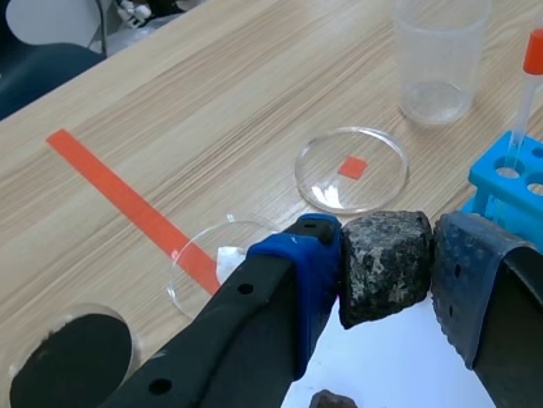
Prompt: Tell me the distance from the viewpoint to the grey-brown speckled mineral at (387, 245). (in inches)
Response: Maybe 5 in.

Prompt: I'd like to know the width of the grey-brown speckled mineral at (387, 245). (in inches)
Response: Best guess: 1 in.

